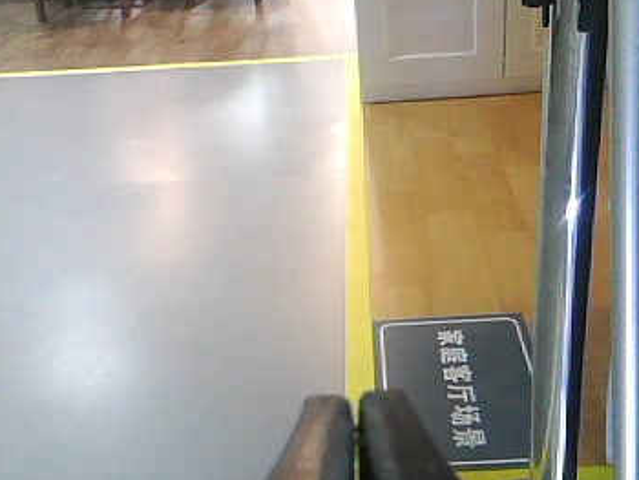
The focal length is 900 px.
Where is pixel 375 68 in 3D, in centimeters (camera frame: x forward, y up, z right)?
(313.9, 60.3, 19.4)

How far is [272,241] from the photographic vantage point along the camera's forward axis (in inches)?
79.99

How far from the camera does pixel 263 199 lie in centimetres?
223.0

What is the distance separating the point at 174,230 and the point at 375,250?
47.6cm

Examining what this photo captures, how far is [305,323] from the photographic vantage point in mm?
1711

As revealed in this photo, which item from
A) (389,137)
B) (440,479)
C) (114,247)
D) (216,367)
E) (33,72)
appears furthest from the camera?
(33,72)

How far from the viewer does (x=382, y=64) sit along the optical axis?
3.130m

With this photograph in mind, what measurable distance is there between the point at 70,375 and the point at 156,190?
78.4cm

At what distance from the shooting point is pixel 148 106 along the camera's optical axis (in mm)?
2904

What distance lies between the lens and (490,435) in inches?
58.06

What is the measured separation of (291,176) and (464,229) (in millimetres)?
490

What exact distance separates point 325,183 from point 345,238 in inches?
12.27

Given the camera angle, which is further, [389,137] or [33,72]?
[33,72]

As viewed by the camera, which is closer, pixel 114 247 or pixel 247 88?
pixel 114 247

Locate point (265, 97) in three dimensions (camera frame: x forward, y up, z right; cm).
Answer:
(290.5, 46.1, -17.6)

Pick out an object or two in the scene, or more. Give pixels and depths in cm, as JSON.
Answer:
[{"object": "floor plaque", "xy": [455, 389], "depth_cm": 158.9}]

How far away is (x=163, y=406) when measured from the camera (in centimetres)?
153.2

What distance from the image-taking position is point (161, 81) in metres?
3.119
